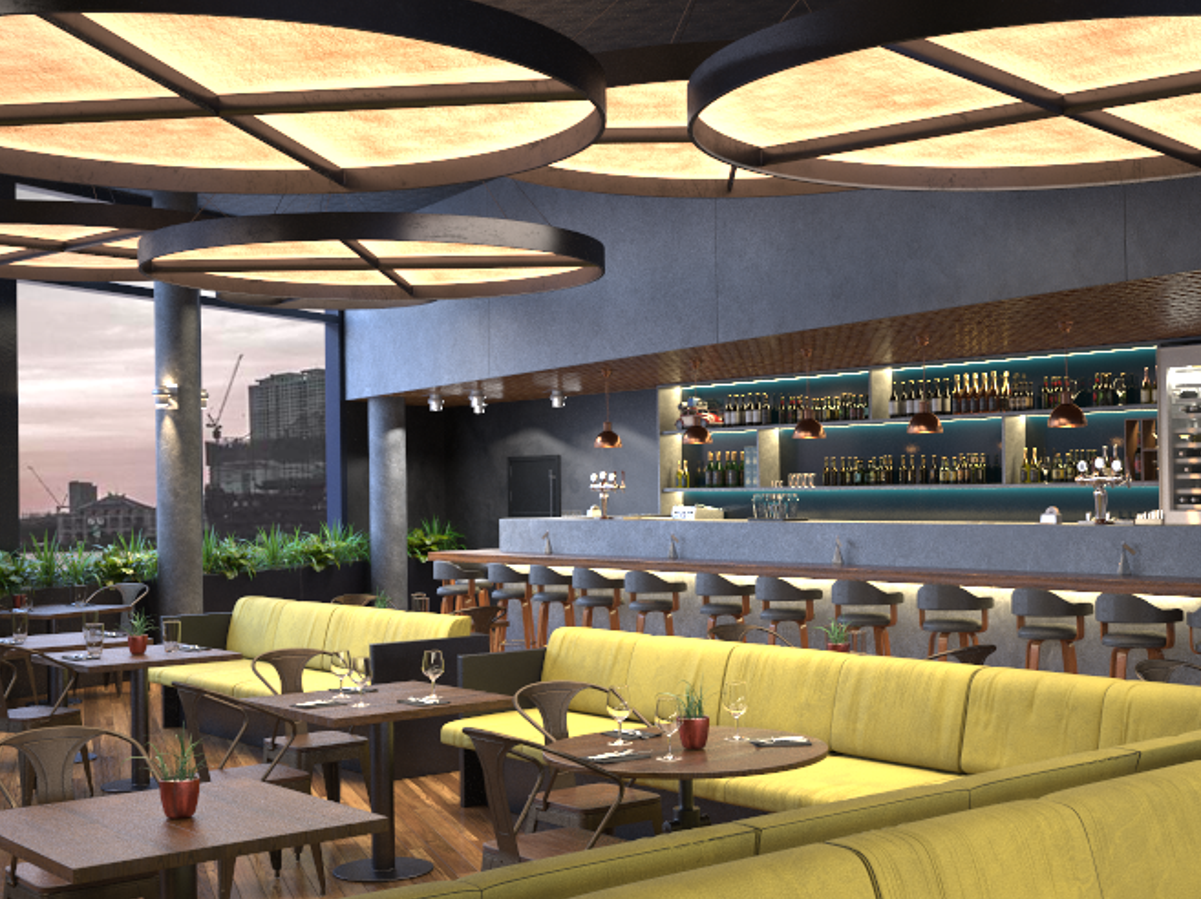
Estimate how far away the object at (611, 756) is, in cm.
553.5
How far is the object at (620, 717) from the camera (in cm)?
584.2
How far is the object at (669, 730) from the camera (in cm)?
550.1
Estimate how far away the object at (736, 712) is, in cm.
590.6
